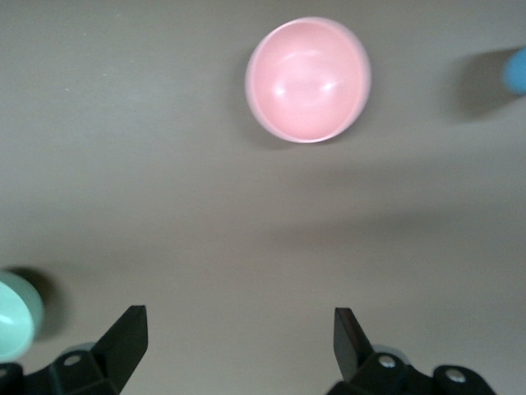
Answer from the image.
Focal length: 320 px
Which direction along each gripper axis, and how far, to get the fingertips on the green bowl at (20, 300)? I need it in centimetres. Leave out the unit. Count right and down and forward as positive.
(-33.0, 11.6, 27.1)
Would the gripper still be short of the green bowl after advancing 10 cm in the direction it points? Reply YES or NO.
YES.
